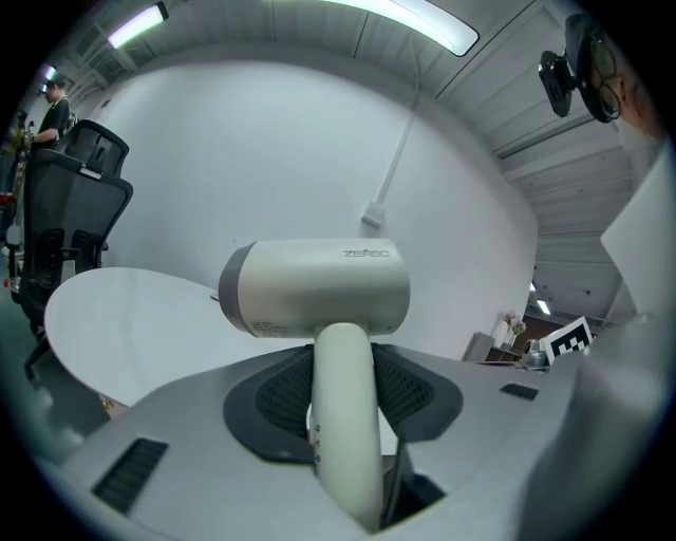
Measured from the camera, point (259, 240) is 62 cm away.
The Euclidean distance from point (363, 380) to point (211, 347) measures 40 cm.
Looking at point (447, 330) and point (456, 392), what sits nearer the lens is point (456, 392).
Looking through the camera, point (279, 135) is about 60 cm away.
